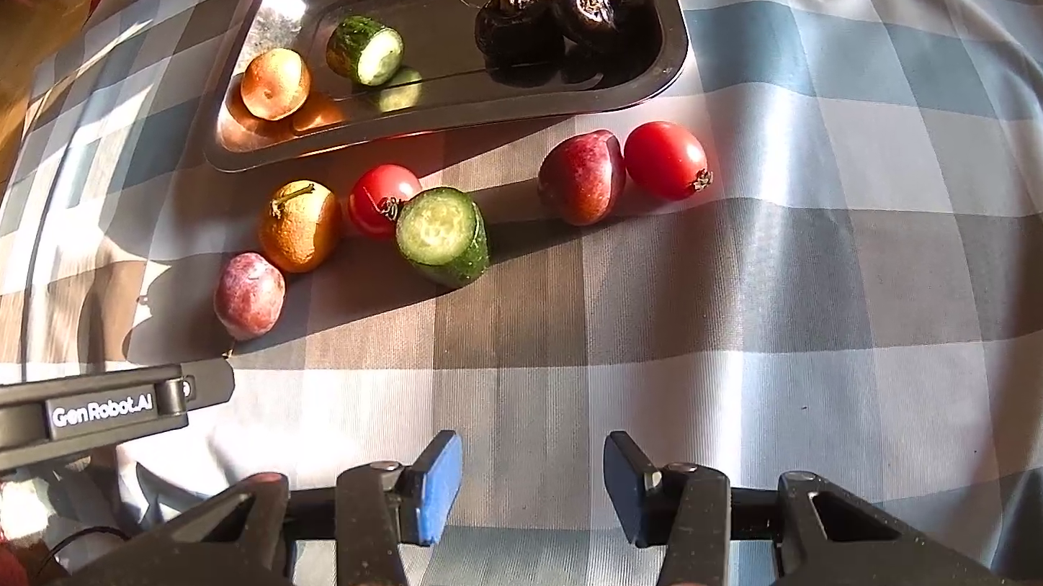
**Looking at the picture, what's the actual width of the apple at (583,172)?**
Around 0.04 metres, I'd say.

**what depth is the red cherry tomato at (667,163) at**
I'd estimate 0.20 metres.

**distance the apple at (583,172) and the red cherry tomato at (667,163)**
I'd say 0.03 metres.

